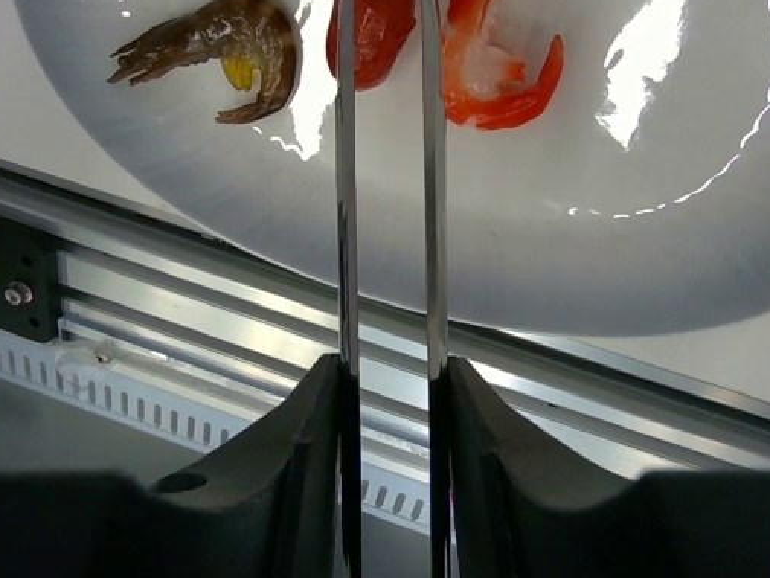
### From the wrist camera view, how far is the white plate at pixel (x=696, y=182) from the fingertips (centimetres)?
14.3

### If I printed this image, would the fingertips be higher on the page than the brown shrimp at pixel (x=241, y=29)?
no

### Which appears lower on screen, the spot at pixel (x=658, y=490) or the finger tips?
the spot at pixel (x=658, y=490)

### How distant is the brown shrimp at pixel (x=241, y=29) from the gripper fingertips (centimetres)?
15.0

